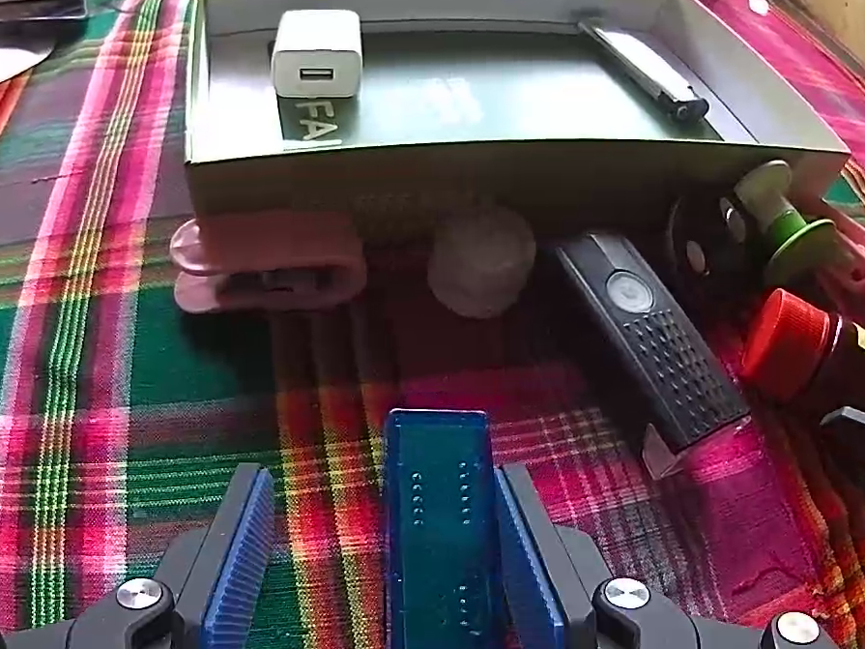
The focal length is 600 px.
Prompt: Does the white charger miss out on being the more distant of it and the black remote from the lens?
Response: no

Prompt: Is the black remote's pixel column index in the image lower than the pink clip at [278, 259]'s?
Response: no

Prompt: Ignoring the half of the frame that the black remote is in, which half remains to look at, right or left?
Response: left

Prompt: Does the right side of the frame lie nearer to the pink clip than the left side does?
Response: no

